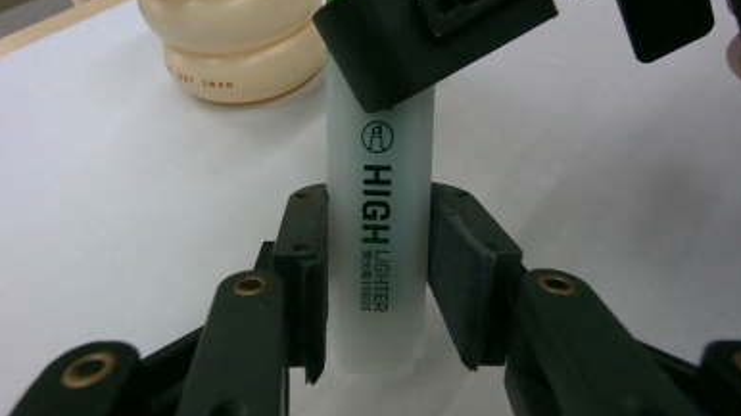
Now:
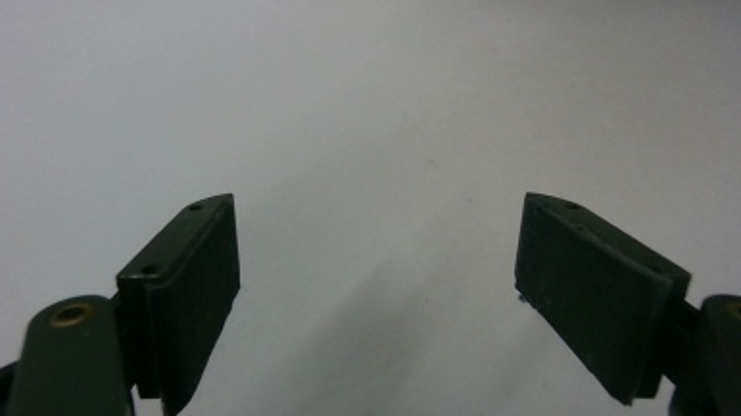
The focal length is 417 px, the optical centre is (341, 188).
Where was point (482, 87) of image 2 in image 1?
hidden
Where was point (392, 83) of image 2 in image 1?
[185, 310]
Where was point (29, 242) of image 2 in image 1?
out of view
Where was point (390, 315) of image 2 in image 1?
out of view
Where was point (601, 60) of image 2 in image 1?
hidden
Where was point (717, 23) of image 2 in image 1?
[575, 210]
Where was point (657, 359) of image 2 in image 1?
on the gripper
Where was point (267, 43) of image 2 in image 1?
[62, 242]
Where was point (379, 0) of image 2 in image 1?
[206, 176]
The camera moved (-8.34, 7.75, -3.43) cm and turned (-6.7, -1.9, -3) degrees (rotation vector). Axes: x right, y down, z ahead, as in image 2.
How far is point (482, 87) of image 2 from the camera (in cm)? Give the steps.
Same point in image 1: hidden, so can't triangulate
Estimated depth ≈ 19.7 cm
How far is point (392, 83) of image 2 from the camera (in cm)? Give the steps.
Same point in image 1: (185, 310)
Lens distortion: small
Corrected for the turn = (185, 310) rotated by (6.7, 1.9, 3) degrees = (200, 250)
Shift in x = 200 − 392 = -192 px
Pixels from centre = 200 − 341 = -141 px
Depth = (focal length × move right − pixels from centre × move ahead) / shift = (417 × (-8.34) − (-141) × (-3.43)) / (-192) = (-3477.78 − 483.63) / (-192) = -3961.41 / (-192) = 20.6 cm
